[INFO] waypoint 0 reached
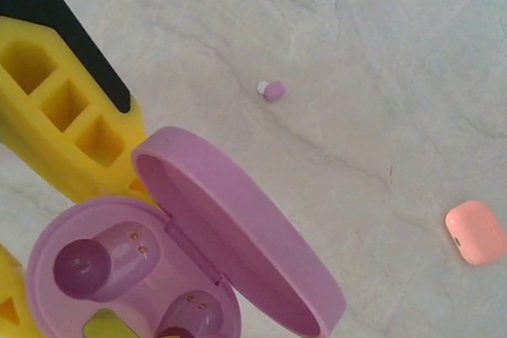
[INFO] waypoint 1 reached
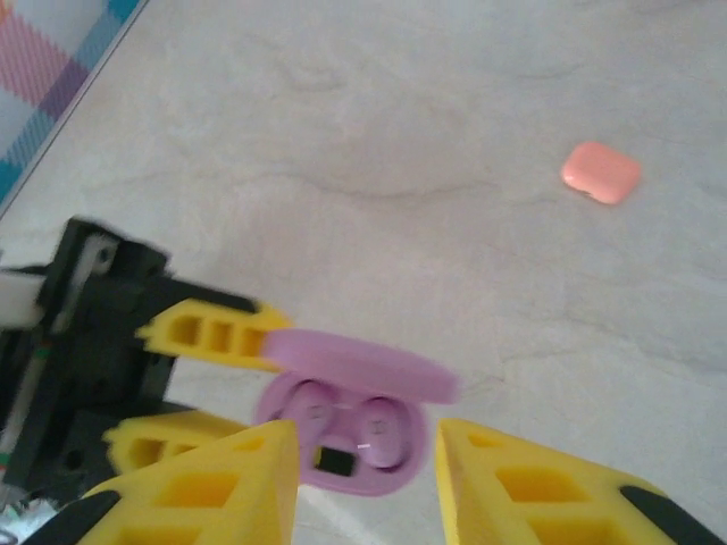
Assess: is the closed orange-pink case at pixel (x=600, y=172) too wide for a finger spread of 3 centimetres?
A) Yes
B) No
A
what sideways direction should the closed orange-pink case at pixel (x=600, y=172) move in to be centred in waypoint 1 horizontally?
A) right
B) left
B
